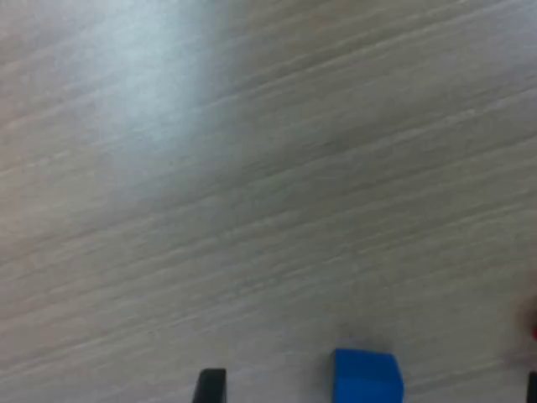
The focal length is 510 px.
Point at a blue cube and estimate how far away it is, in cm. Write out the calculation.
Pixel: (366, 375)
Edge pixels: (334, 376), (400, 376)
Size in pixels = 400 − 334 = 66 px
True size ≈ 2.6 cm
Depth = focal length × true size / size in pixels = 510 × 2.6 / 66 = 20.1 cm
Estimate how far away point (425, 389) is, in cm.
22.1
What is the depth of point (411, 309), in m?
0.22
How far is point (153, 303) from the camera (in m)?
0.23
